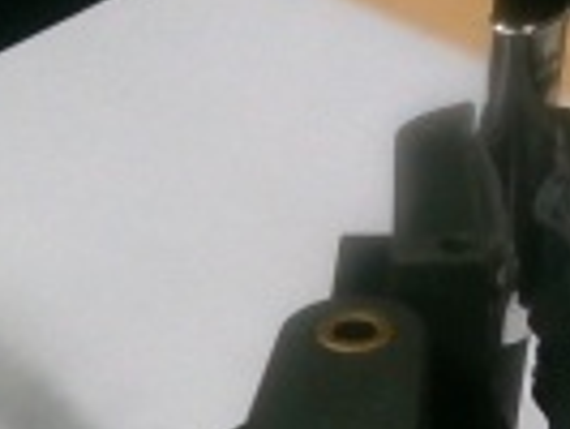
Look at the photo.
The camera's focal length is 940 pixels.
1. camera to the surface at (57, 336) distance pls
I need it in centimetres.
Approx. 42.6 centimetres.
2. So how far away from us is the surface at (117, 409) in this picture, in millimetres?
Approx. 393 millimetres.
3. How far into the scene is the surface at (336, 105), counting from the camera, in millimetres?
Approx. 519 millimetres.
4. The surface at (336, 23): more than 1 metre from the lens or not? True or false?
False.
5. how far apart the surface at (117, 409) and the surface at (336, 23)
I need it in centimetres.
Approx. 28.9 centimetres.
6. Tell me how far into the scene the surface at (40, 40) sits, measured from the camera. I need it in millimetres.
Approx. 610 millimetres.
